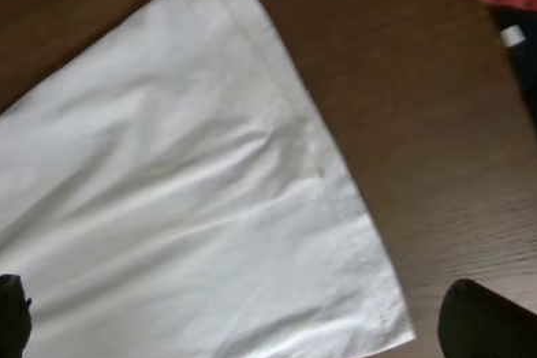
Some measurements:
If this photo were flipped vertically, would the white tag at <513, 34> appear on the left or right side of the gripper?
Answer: right
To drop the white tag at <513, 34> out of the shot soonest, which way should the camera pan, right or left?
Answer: left
